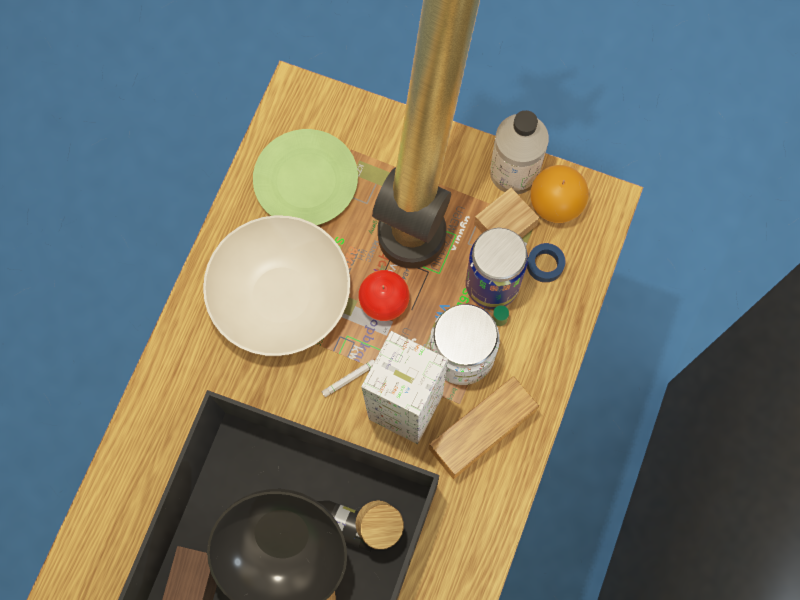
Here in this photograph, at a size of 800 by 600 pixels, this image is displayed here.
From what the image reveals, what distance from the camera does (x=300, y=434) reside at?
1.34 meters

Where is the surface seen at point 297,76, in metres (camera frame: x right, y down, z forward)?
(-0.149, -0.324, 1.551)

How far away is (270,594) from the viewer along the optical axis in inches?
50.84

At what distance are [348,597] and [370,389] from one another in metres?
0.31

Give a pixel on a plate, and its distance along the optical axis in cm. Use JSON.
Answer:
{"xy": [305, 176], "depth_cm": 150.1}

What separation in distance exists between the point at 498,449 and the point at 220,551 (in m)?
0.38

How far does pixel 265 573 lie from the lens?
130.2 centimetres

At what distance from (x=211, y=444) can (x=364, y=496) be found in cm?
21.1

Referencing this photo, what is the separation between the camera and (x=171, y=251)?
2.46m

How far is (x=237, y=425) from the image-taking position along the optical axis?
4.609 ft

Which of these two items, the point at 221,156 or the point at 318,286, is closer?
the point at 318,286

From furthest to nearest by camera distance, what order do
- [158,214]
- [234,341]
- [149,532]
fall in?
[158,214] > [234,341] > [149,532]

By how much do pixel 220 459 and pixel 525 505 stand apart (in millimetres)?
400

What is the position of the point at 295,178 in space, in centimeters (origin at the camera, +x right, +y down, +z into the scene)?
(-14.7, -17.1, 150.0)

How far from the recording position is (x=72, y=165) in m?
2.53

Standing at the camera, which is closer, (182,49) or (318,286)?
(318,286)

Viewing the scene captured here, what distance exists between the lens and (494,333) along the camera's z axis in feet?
4.37

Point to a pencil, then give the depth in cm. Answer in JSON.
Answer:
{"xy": [348, 378], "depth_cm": 141.3}

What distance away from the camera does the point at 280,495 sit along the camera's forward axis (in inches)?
50.00
